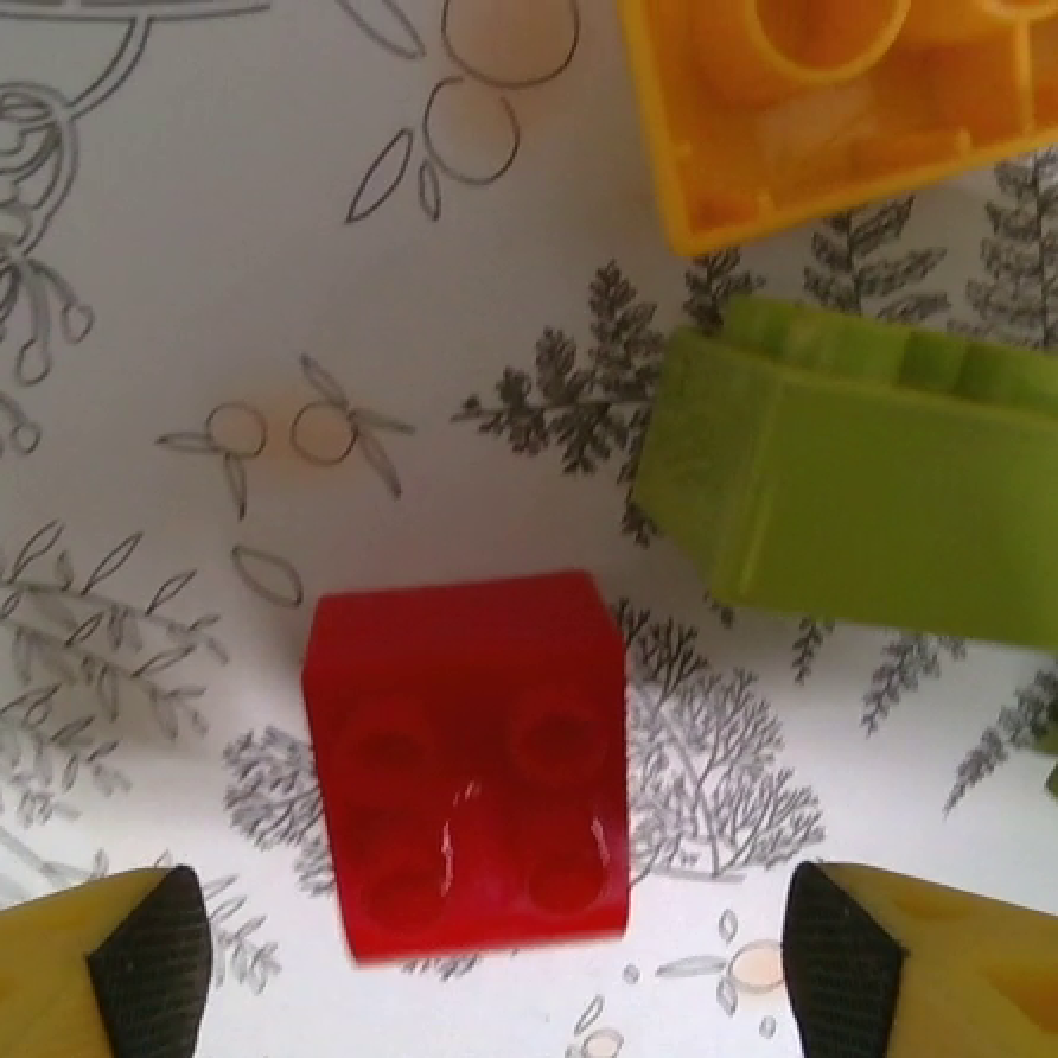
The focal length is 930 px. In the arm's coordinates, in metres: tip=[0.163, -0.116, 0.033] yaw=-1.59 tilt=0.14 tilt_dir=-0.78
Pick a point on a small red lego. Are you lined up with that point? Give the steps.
Small red lego: pixel (470, 760)
Going straight down, the gripper lands at: (492, 890)
Error right in the image ≈ -0.002 m
Error up in the image ≈ 0.016 m
Image right, in the arm's axes = (cos(yaw), sin(yaw)) = (cos(-1.59), sin(-1.59)) = (-0.019, -1.000)
Image up, in the arm's axes = (-sin(yaw), cos(yaw)) = (1.000, -0.019)
Move = error right · image right + error up · image up = -0.002 · (-0.019, -1.000) + 0.016 · (1.000, -0.019) = (0.016, 0.002) m
Goal = tip + move = (0.163, -0.116) + (0.016, 0.002) = (0.179, -0.114) m
Length of the move = √(0.016² + 0.002²) = 0.016 m
Lined up (within 0.02 m)? 0.016 < 0.02, so yes
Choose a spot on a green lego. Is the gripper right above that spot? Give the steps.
Green lego: pixel (945, 499)
Going straight down, the gripper lands at: (492, 890)
Error right in the image ≈ 0.035 m
Error up in the image ≈ 0.044 m
Image right, in the arm's axes = (cos(yaw), sin(yaw)) = (cos(-1.59), sin(-1.59)) = (-0.019, -1.000)
Image up, in the arm's axes = (-sin(yaw), cos(yaw)) = (1.000, -0.019)
Move = error right · image right + error up · image up = 0.035 · (-0.019, -1.000) + 0.044 · (1.000, -0.019) = (0.043, -0.036) m
Goal = tip + move = (0.163, -0.116) + (0.043, -0.036) = (0.206, -0.152) m
Length of the move = √(0.043² + (-0.036)²) = 0.056 m
Lined up (within 0.02 m)? 0.056 ≥ 0.02, so no
